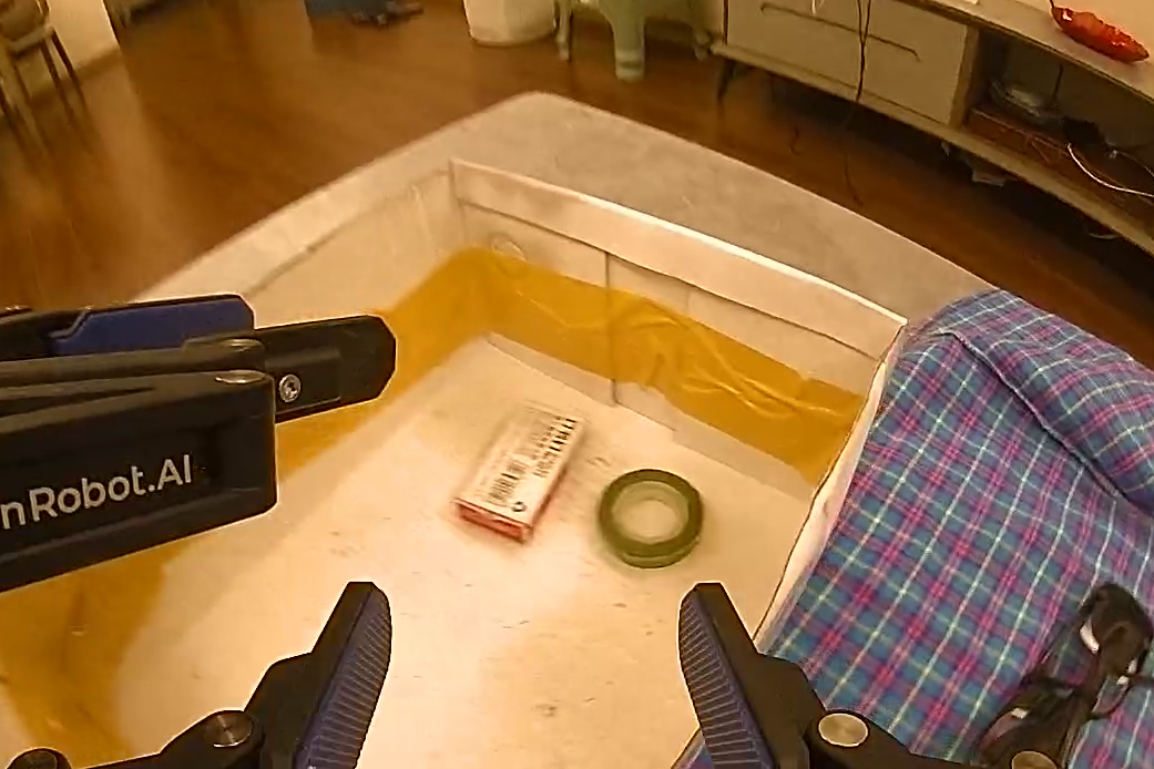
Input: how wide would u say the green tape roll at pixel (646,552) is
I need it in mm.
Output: 47 millimetres
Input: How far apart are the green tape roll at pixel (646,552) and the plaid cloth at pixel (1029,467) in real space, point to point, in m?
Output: 0.222 metres
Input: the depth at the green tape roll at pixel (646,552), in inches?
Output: 11.3 inches
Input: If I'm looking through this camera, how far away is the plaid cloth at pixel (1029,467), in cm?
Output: 29.8 centimetres
